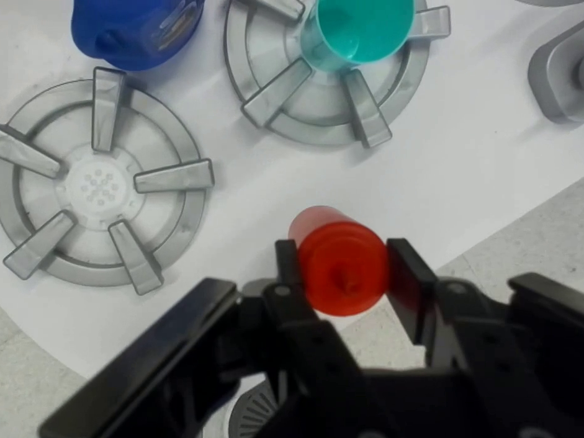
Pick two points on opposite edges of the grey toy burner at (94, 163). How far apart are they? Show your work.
True size ≈ 13.0 cm
Edges: (75, 81), (124, 283)
Apparent size = √((124 - 75)² + (283 - 81)²) = 208 px
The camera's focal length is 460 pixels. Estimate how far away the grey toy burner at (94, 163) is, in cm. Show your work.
Depth = focal length · true size / apparent size = 460 · 13.0 / 208 = 28.8 cm
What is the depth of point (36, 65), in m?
0.282
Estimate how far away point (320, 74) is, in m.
0.287
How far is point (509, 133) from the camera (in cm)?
31.3
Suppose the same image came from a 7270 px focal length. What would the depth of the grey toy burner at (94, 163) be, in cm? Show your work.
Depth = focal length · true size / apparent size = 7270 · 13.0 / 208 = 454.4 cm
